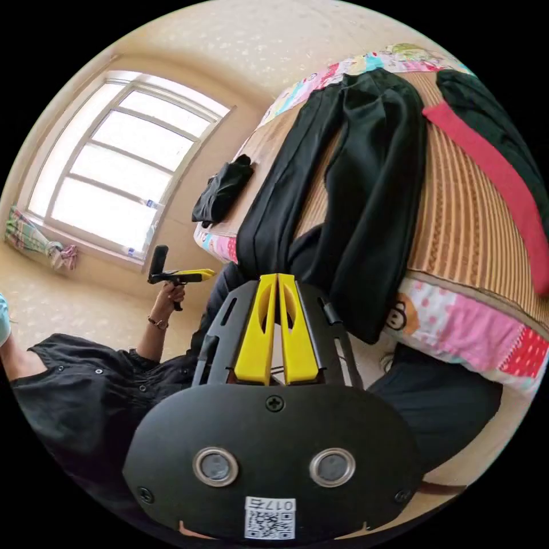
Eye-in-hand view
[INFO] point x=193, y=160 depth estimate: 106 centimetres
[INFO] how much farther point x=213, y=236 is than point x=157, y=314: 24 centimetres
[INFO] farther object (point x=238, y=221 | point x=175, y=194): point x=175, y=194
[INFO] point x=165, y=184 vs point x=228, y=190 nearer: point x=228, y=190
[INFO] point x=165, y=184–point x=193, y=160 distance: 34 centimetres
